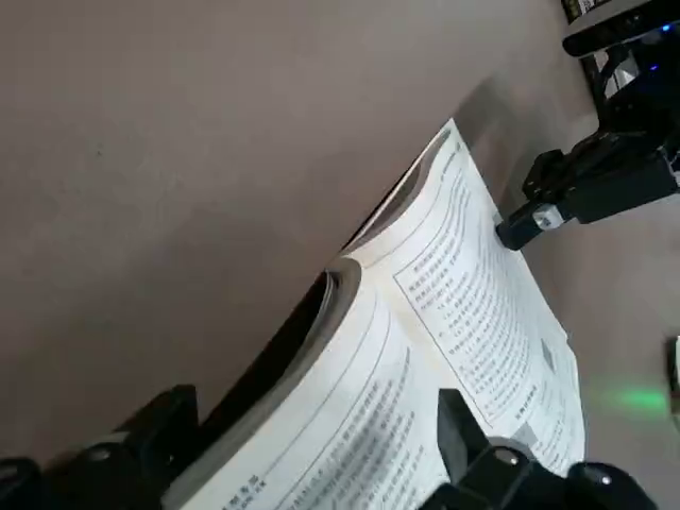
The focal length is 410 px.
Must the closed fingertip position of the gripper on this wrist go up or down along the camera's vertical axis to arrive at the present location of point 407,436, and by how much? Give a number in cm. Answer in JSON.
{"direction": "down", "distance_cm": 2.1}

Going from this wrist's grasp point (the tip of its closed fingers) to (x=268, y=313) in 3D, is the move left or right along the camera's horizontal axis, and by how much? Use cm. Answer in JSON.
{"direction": "left", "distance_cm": 2.3}

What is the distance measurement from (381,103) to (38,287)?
20.3 cm

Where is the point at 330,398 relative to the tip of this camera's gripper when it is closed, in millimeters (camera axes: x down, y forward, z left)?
(-3, -14, -4)

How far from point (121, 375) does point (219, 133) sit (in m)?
0.101

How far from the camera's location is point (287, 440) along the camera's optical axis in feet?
0.429

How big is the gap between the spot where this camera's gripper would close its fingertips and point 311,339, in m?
0.022

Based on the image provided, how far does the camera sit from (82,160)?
136 millimetres

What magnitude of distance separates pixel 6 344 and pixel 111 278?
3.3 cm

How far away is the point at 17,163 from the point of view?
124 mm

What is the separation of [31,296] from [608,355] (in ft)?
1.815

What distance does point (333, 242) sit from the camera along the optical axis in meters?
0.208

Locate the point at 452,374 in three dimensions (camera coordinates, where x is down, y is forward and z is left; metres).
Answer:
(0.063, 0.229, -0.061)

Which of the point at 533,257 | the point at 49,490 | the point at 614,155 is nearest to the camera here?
the point at 49,490

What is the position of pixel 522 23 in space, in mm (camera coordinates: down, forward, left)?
(-259, 445, -197)

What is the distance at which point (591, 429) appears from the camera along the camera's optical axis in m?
0.411

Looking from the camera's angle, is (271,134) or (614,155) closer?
(271,134)

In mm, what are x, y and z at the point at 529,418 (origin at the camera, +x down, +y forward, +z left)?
(102, 264, -121)

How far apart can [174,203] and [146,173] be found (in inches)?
0.56

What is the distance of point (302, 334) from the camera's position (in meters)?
0.187

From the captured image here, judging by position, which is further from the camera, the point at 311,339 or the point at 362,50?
the point at 362,50

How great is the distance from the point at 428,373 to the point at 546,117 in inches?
14.97

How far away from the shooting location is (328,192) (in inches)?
8.32

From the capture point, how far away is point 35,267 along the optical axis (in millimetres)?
123

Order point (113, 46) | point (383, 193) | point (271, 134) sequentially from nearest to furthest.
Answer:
point (113, 46) < point (271, 134) < point (383, 193)

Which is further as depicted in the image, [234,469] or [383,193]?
[383,193]

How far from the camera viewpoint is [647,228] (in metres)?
0.736
